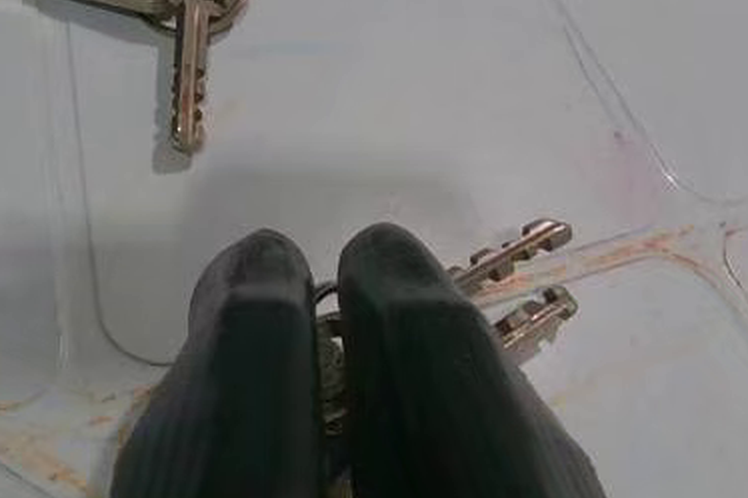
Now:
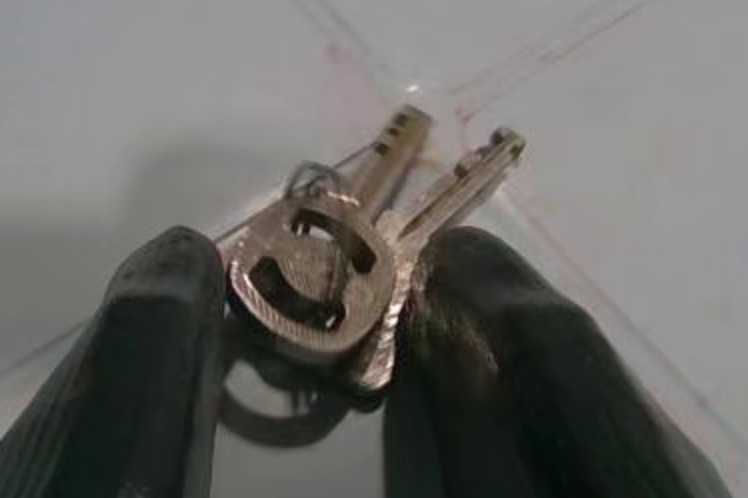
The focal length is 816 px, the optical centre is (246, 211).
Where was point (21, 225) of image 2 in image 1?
[337, 206]
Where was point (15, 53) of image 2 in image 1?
[346, 56]
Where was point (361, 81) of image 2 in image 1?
[639, 170]
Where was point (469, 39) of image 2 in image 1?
[742, 161]
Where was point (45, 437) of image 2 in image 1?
on the gripper
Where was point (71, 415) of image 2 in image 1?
on the gripper
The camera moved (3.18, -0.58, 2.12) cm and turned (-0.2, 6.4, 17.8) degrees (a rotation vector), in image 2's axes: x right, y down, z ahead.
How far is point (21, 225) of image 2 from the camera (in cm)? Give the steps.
Same point in image 1: (337, 206)
Lens distortion: small
Corrected for the turn = (337, 206) rotated by (0.2, -6.4, -17.8) degrees = (241, 190)
Disparity in x = 241 - 21 = 220 px
Pixels from centre = 241 - 246 = -5 px
Depth = (focal length * move right - pixels from centre * move ahead) / disparity = (816 * 3.18 - (-5) * 2.12) / 220 = (2594.88 - (-10.6)) / 220 = 2605.48 / 220 = 11.8 cm
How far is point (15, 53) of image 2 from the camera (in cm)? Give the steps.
Same point in image 1: (346, 56)
Lens distortion: small
Corrected for the turn = (346, 56) rotated by (0.2, -6.4, -17.8) degrees = (204, 45)
Disparity in x = 204 - 15 = 189 px
Pixels from centre = 204 - 246 = -42 px
Depth = (focal length * move right - pixels from centre * move ahead) / disparity = (816 * 3.18 - (-42) * 2.12) / 189 = (2594.88 - (-89.04)) / 189 = 2683.92 / 189 = 14.2 cm
